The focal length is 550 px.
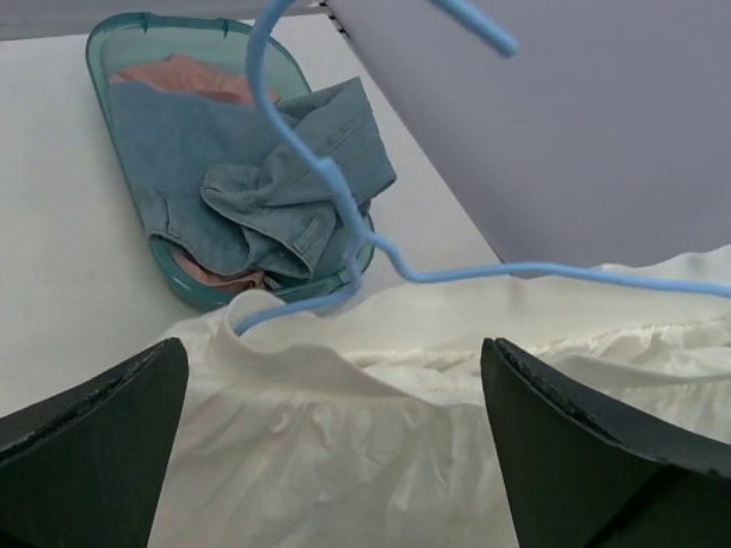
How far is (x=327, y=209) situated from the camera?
0.573m

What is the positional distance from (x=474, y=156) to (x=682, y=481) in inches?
33.74

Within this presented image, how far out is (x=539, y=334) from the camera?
20.2cm

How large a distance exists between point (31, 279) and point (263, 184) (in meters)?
0.237

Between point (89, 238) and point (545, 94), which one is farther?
point (545, 94)

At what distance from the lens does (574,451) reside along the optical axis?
8.9 cm

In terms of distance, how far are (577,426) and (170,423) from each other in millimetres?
97

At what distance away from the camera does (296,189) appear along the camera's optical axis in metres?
0.554

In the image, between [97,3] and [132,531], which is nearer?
[132,531]

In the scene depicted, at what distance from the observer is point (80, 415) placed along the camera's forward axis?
0.093 metres

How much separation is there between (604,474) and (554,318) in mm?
128

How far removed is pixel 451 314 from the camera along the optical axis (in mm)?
208

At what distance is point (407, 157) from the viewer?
859mm

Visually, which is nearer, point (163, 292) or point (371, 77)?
point (163, 292)

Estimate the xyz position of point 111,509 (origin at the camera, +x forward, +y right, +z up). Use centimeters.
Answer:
(10.3, -4.9, -4.5)

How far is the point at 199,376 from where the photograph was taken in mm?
201

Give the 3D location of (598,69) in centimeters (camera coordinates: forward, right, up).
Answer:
(70.6, 29.5, 25.9)

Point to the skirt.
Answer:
(357, 436)

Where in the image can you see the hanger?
[330,184]
